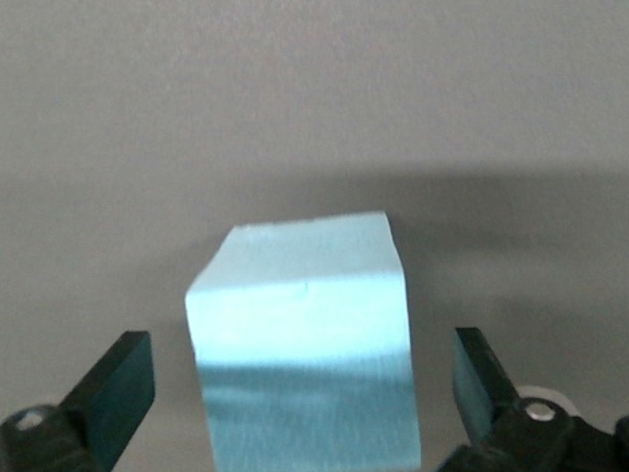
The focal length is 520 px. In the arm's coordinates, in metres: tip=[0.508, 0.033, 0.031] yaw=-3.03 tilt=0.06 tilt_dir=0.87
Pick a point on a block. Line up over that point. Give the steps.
Block: at (304, 362)
Where the gripper would land: (304, 364)
Offset right in the picture ≈ 0.003 m
Offset up in the picture ≈ 0.015 m
Picture right, in the arm's axes = (cos(yaw), sin(yaw)) = (cos(-3.03), sin(-3.03)) = (-0.994, -0.111)
Picture up, in the arm's axes = (-sin(yaw), cos(yaw)) = (0.111, -0.994)
Move = offset right * picture right + offset up * picture up = 0.003 * (-0.994, -0.111) + 0.015 * (0.111, -0.994) = (-0.001, -0.015) m
Goal = tip + move = (0.508, 0.033) + (-0.001, -0.015) = (0.507, 0.018) m
Distance to move = sqrt((-0.001)^2 + (-0.015)^2) = 0.015 m
Lined up before the move (within 0.02 m)? 0.015 < 0.02, so yes
